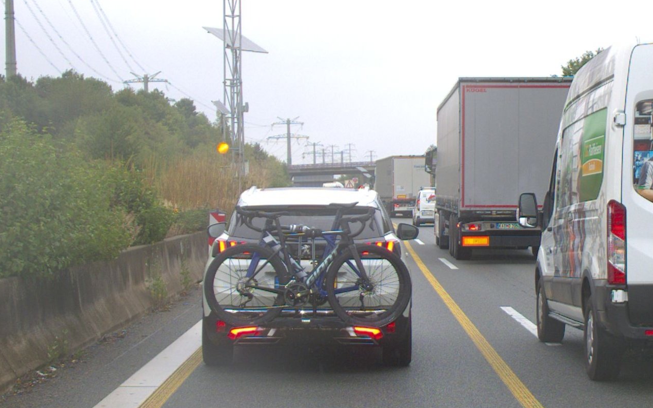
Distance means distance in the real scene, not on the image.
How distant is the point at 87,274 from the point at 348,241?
13.4 feet

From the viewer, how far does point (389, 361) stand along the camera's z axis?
13738 millimetres

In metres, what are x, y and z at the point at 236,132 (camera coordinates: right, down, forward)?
(-2.63, -2.07, 51.47)

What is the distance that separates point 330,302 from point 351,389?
74cm

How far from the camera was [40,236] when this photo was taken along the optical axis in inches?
578

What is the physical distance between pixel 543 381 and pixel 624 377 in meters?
0.97

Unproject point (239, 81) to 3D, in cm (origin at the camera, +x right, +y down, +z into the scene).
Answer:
(-276, -388, 5621)

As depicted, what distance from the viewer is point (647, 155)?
503 inches

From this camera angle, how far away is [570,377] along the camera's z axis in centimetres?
1468

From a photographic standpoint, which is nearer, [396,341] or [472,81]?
[396,341]

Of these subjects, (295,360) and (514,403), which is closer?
(514,403)

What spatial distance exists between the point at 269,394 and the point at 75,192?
370 centimetres

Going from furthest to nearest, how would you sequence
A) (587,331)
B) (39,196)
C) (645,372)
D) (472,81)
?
(472,81)
(587,331)
(39,196)
(645,372)

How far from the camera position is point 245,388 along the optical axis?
13.7 m

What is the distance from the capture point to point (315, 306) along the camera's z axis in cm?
1378

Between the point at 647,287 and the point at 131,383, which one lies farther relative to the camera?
the point at 131,383

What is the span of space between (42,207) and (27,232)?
786mm

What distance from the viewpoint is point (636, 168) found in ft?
42.0

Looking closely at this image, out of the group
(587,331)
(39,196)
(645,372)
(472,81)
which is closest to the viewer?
(645,372)

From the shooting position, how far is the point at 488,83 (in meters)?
37.1

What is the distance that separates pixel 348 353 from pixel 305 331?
1.34m

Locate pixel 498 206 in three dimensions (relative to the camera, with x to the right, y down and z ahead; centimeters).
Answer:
(365, 6, 3712)

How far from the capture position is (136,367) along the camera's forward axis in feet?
50.2
